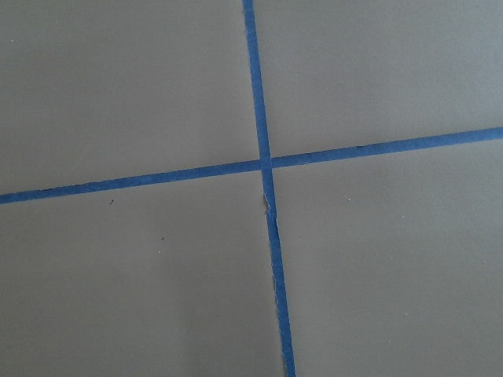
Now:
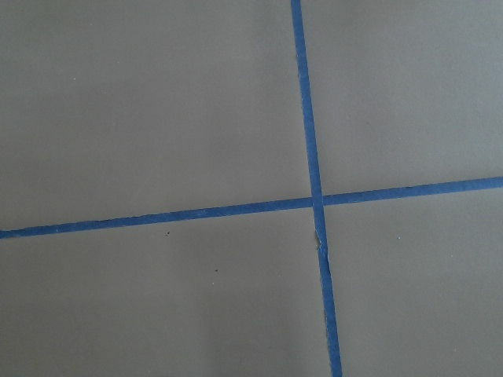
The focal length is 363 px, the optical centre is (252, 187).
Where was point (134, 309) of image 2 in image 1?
[79, 280]
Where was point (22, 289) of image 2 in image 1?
out of view
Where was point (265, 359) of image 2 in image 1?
[213, 328]
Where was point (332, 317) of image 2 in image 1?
[281, 283]
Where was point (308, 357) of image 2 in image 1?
[257, 325]
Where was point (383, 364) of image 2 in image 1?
[333, 329]
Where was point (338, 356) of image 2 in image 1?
[287, 323]
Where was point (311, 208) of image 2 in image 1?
[259, 171]
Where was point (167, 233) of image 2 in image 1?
[111, 201]
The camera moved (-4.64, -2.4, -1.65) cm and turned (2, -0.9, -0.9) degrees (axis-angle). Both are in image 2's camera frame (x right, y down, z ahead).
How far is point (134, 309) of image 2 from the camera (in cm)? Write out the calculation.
In image 1: (79, 280)
Lens distortion: small
With the camera's turn undone = (79, 280) rotated by (-2, 0.9, 0.9) degrees = (83, 290)
Shift in x = 83 - 134 = -51 px
Pixels from centre = 83 - 252 = -169 px
Depth = (focal length * move right - pixels from centre * move ahead) / shift = (363 * (-4.64) - (-169) * (-1.65)) / (-51) = (-1684.32 - 278.85) / (-51) = -1963.17 / (-51) = 38.5 cm
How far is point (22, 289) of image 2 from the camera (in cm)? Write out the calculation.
In image 1: out of view, so can't triangulate
Depth ~ 40.5 cm
